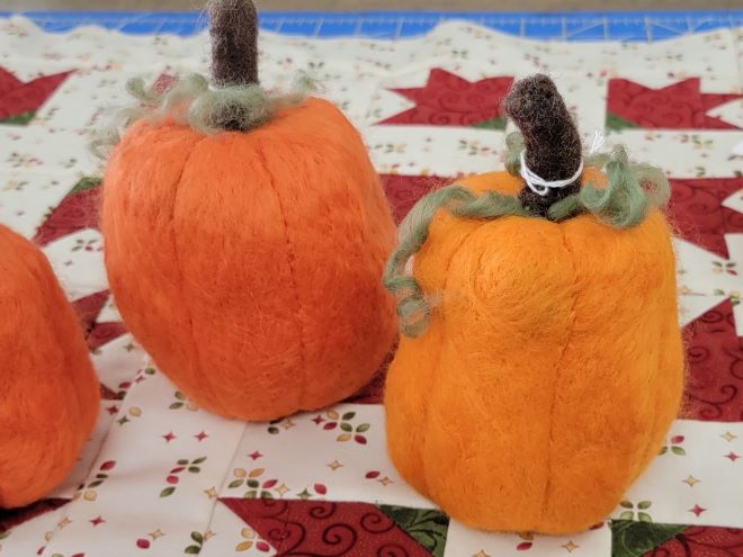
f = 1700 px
Guess how far the white thread loop at x=543, y=182 is from the lens. Use m. Answer in JSON.
Answer:
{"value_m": 0.530}
What's the z-distance of the felted pumpkin at x=534, y=332 from the camera in m? Answer in JSON.
Answer:
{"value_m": 0.521}
How far away does the green felted tendril at x=490, y=205 sit from the point where this was shot in m? Answer in JSON.
Answer:
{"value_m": 0.534}
The spot at x=516, y=201 nearer to the lens than the spot at x=224, y=445? Answer in JSON.
Answer:
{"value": true}
Check whether the distance from the camera to the spot at x=605, y=195 is below 0.2 metres. Answer in JSON.
Answer:
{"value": false}
How far is the felted pumpkin at x=534, y=332 to the white thread loop at x=543, y=182 in m? Answer in JSON.
Answer:
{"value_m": 0.048}
From the camera, how far is the spot at x=596, y=466 in m? Answer in JSON.
Answer:
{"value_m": 0.545}
